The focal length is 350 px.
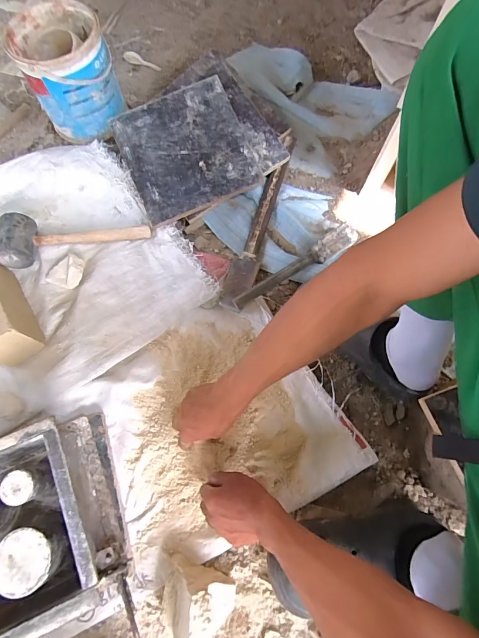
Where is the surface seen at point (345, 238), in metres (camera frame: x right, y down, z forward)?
(0.196, -0.149, 0.641)

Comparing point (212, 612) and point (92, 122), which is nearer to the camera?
point (212, 612)

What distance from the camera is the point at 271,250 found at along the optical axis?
691 mm

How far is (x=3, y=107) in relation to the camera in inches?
30.27

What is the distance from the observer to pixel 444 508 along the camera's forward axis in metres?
0.551

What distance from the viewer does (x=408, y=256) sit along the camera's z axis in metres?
0.279

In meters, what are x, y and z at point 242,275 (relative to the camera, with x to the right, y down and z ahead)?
(0.005, -0.083, 0.667)

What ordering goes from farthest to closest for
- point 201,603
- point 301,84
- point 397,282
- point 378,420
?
1. point 301,84
2. point 378,420
3. point 201,603
4. point 397,282

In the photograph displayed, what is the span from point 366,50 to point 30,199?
0.887 meters

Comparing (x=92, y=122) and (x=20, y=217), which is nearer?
(x=20, y=217)

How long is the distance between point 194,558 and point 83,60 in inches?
33.42

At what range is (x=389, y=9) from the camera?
0.918 meters

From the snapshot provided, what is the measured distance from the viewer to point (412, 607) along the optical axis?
0.834ft

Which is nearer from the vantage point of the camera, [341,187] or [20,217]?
[20,217]

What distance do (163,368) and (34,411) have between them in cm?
22.4

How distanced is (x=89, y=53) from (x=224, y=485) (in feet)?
2.481

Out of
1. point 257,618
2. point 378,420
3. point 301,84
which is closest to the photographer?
point 257,618

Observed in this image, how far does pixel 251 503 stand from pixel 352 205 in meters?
0.582

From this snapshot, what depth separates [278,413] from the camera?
0.601 m

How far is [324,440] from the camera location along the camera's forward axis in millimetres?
579

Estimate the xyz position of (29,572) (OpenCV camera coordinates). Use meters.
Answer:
(-0.257, 0.309, 0.423)

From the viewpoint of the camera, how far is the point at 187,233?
0.715 m

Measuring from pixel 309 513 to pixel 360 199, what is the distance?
585mm
